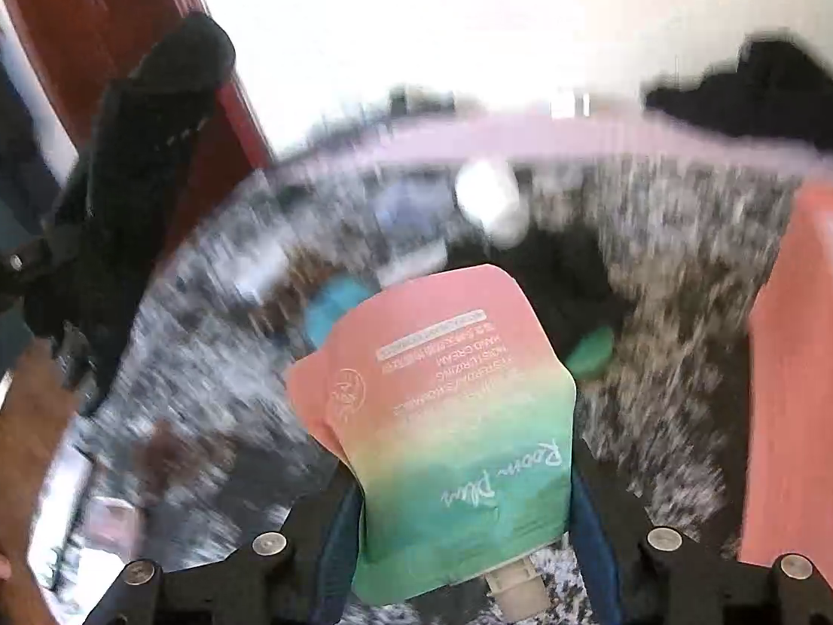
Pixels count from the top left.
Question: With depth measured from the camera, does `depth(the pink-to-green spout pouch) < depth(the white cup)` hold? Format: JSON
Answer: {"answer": "yes"}

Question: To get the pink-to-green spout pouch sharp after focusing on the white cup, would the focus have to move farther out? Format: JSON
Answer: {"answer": "no"}

